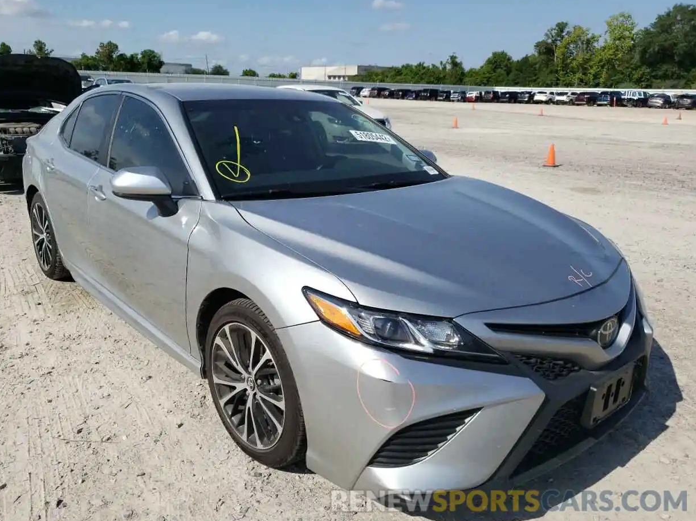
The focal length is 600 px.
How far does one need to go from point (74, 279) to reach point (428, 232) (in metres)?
3.05

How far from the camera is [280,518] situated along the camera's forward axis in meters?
2.43

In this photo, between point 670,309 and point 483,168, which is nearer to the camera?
point 670,309

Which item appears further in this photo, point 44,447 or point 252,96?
point 252,96

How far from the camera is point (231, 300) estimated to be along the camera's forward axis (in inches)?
106

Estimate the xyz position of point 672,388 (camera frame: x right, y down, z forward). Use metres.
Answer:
(1.85, 0.73, 3.42)

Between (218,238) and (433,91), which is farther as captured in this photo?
(433,91)

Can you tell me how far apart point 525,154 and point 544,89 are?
5419 centimetres

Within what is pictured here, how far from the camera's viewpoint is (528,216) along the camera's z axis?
3172 millimetres

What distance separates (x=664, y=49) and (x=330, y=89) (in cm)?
7939

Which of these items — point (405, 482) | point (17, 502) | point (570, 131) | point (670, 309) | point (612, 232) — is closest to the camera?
point (405, 482)

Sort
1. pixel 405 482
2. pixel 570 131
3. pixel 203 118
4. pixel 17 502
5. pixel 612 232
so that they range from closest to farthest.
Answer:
1. pixel 405 482
2. pixel 17 502
3. pixel 203 118
4. pixel 612 232
5. pixel 570 131

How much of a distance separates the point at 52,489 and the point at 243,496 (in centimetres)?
84

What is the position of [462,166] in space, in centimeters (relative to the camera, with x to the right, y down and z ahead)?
(237, -195, 1237)

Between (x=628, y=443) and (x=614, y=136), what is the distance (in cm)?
2067

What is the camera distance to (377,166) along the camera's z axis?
3573 millimetres

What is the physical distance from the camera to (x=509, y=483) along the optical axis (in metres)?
2.18

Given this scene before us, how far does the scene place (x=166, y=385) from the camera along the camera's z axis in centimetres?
347

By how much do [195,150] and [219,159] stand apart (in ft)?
0.42

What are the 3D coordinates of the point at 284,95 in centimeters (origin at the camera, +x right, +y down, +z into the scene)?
(-42, -107, 387)

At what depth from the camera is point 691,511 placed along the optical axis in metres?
2.47

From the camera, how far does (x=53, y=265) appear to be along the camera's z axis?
489 centimetres

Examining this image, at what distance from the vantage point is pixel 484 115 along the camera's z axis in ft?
121
